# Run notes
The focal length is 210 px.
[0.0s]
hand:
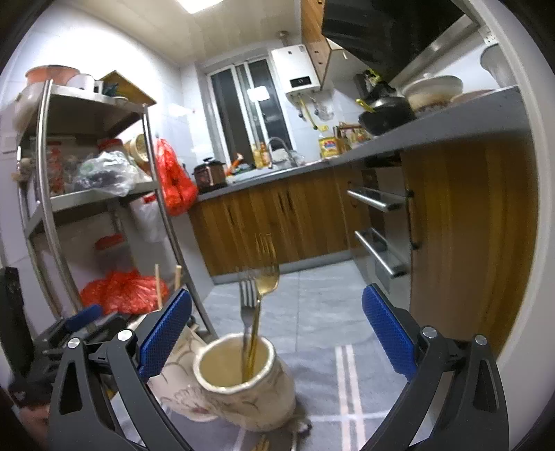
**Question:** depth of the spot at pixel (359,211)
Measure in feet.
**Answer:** 3.4 ft.

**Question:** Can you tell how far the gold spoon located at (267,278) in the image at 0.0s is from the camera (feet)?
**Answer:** 0.7 ft.

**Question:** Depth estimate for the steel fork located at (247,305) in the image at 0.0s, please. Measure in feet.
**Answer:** 0.7 ft.

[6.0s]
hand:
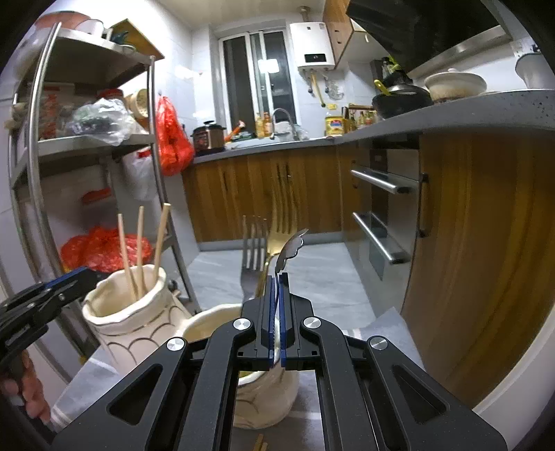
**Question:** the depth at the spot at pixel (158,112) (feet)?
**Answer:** 3.7 ft.

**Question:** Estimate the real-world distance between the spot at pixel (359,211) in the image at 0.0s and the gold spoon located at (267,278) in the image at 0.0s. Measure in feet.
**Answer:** 3.1 ft.

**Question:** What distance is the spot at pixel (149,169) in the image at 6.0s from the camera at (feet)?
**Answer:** 2.9 ft.

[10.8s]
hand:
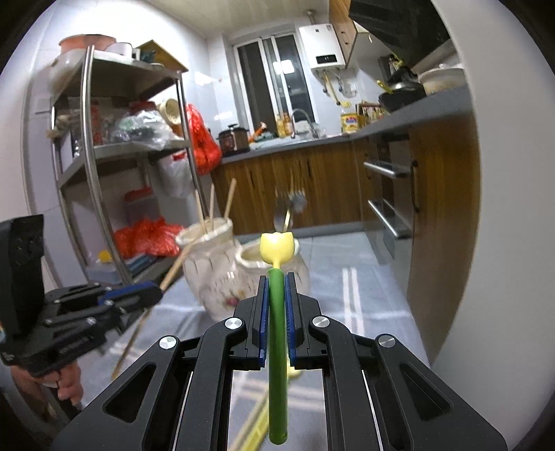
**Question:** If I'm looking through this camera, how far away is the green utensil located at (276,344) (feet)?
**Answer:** 0.3 ft.

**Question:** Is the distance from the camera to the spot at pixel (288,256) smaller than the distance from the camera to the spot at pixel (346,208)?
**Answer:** Yes.

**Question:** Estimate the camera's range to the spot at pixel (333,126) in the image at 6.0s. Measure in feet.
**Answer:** 5.2 ft.

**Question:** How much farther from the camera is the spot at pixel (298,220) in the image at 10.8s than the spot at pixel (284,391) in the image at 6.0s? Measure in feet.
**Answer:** 5.4 ft.

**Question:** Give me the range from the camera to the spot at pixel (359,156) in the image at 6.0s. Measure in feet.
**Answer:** 3.0 ft.

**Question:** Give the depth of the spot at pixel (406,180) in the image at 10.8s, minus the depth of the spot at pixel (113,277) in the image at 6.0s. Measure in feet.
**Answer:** 1.4 ft.

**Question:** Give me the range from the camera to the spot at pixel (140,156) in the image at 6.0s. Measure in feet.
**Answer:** 2.6 ft.

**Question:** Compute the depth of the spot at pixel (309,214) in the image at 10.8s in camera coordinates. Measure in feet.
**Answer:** 5.6 ft.

